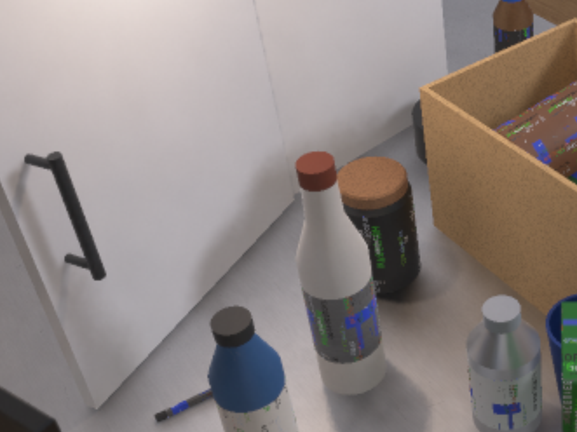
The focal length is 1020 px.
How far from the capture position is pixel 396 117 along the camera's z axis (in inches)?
47.49

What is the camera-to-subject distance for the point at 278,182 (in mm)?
1107

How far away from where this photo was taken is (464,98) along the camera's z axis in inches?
39.23

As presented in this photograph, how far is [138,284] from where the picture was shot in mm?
953

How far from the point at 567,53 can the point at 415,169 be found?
8.67 inches

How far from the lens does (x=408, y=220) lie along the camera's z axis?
95.8 cm

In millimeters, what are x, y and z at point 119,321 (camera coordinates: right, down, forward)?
(-147, 93, 943)

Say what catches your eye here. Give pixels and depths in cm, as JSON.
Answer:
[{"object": "bottle", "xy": [255, 406], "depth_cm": 77.4}]

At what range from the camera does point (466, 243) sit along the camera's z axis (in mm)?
1021

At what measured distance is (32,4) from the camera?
0.780m

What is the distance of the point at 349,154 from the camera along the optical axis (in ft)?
3.880

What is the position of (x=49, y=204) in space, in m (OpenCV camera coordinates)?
(-0.184, -0.009, 0.840)

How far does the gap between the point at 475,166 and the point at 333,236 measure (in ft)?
0.639
